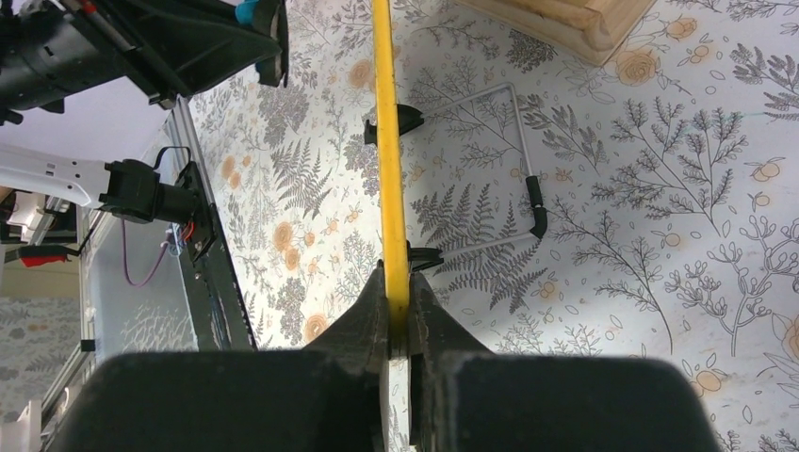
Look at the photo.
1. How far are the pincers' tips from the yellow strip at pixel (392, 204)? (Unit: cm) A rough figure will do.
4 centimetres
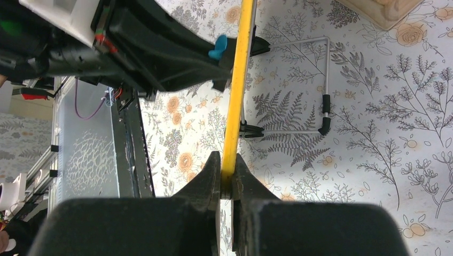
2. How far are the pincers' tips from the yellow strip at pixel (236, 87)? (Unit: cm) A rough figure will do.
5 centimetres
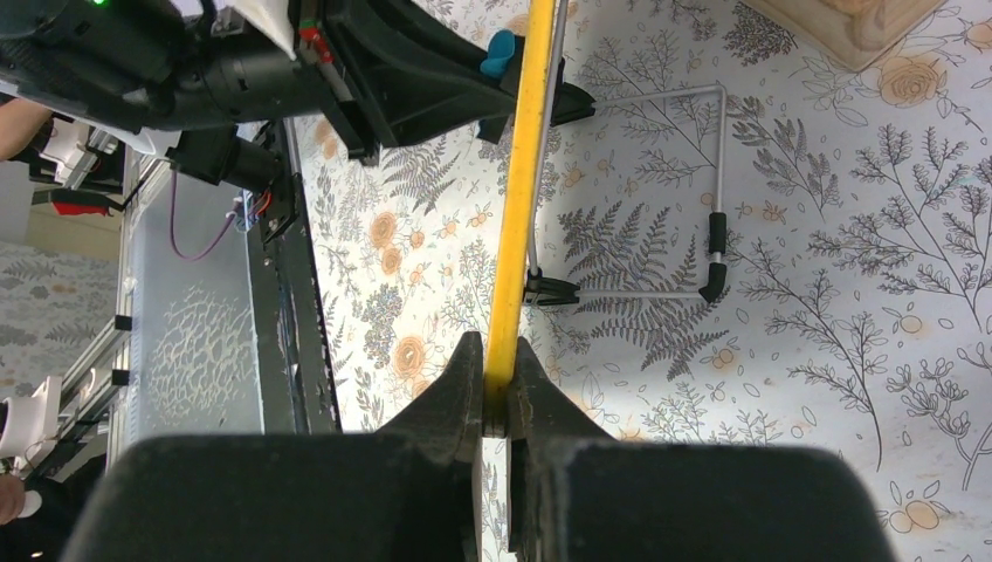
3. How far are the pincers' tips from the yellow strip at pixel (511, 258)? (Unit: cm) A rough figure will do.
4 centimetres
